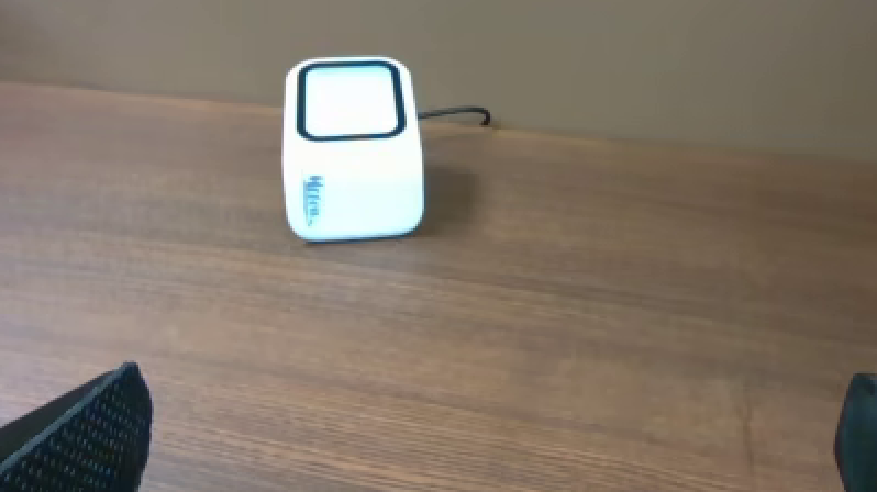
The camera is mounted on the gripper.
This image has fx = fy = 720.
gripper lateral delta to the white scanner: 93 millimetres left
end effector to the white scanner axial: 345 millimetres
